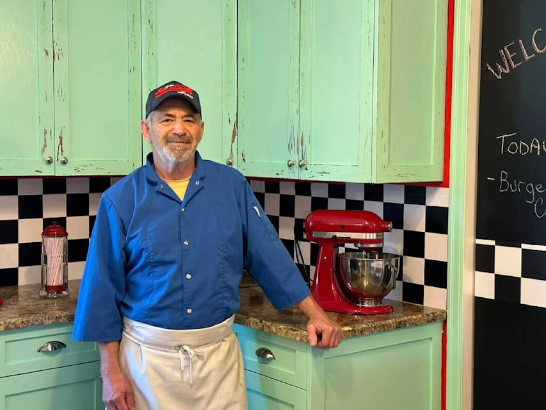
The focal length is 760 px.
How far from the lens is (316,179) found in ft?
9.05

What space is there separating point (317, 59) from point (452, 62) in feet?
1.61

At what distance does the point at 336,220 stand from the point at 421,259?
1.27 feet

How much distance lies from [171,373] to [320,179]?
0.88 m

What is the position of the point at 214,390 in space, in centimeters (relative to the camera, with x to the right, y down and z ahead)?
(-18, 58, 239)

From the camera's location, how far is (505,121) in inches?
103

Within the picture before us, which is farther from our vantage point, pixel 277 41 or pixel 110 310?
pixel 277 41

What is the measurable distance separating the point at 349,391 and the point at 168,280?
73cm

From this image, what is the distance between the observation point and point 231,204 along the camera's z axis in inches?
97.1

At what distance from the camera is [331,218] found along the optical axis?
8.96 feet

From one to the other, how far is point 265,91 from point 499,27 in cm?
90

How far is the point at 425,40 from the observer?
106 inches

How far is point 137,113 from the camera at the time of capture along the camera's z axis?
9.70ft

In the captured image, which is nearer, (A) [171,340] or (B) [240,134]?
(A) [171,340]

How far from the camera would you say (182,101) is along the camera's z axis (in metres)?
2.42

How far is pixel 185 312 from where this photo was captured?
2.32 meters

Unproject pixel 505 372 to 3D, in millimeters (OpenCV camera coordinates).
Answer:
(821, 591, 2669)

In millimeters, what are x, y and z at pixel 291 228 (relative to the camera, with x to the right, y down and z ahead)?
(83, 105, 3402)

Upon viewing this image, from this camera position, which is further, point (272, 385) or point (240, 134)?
point (240, 134)

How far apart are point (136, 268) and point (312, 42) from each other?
3.45 ft

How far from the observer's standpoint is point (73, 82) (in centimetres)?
282
